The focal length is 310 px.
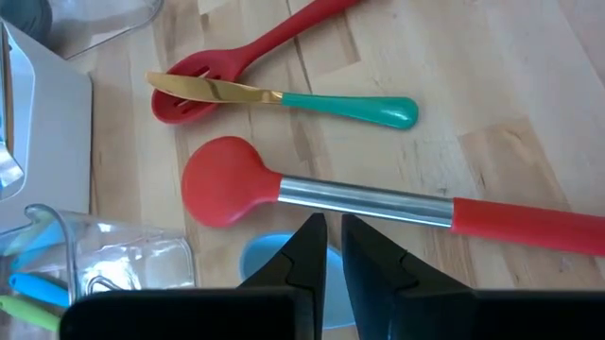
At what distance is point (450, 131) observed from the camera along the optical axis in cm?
20.5

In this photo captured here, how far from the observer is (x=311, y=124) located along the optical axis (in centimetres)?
23.7

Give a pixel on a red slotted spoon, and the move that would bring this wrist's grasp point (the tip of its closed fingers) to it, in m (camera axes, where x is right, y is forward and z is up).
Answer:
(236, 65), offset (-0.066, 0.142, 0.108)

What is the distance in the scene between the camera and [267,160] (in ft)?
0.797

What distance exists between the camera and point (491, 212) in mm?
171

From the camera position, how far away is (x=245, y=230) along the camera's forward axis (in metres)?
0.237

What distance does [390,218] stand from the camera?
0.180 m

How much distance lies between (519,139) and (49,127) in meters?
0.369

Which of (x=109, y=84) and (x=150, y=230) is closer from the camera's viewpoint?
(x=150, y=230)

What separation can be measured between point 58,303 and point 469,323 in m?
0.343

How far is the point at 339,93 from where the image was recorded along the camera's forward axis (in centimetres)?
23.5

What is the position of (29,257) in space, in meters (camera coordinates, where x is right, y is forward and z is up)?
(-0.272, 0.300, -0.084)

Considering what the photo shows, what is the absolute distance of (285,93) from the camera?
0.772 feet

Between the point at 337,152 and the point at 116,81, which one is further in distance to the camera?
the point at 116,81

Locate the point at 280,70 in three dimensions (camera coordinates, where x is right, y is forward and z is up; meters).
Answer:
(-0.021, 0.255, 0.086)

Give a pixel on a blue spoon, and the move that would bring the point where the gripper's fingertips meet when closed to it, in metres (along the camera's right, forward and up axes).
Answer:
(255, 253), offset (-0.044, 0.100, -0.036)

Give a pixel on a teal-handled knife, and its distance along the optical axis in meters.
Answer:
(283, 97), 0.234 meters

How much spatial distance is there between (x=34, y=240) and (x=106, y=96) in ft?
0.490

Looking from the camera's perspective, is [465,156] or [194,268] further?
[194,268]
